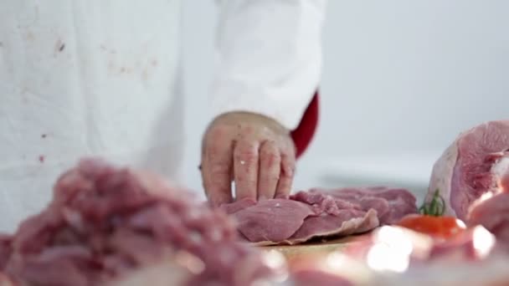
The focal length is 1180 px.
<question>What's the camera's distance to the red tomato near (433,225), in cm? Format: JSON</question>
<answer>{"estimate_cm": 111.4}</answer>
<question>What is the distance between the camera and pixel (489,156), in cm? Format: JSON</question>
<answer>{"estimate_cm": 146.7}</answer>
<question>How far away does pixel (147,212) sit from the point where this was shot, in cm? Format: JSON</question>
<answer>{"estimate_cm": 92.3}</answer>
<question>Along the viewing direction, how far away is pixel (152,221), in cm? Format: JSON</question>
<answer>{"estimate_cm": 91.8}</answer>
